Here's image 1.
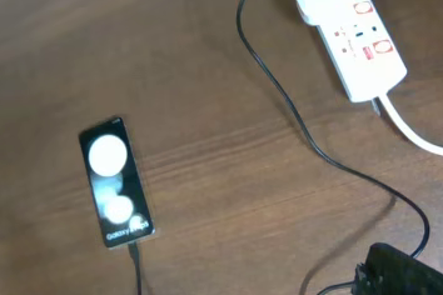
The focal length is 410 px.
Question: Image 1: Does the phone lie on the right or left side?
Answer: left

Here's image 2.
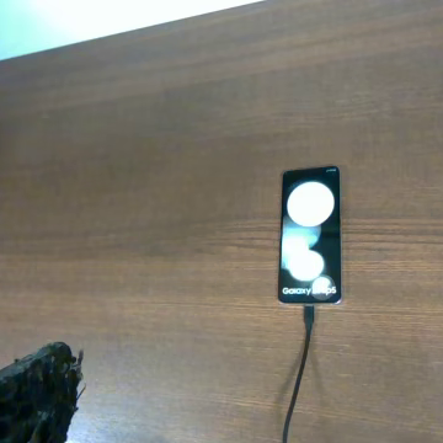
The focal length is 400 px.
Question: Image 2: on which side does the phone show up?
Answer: right

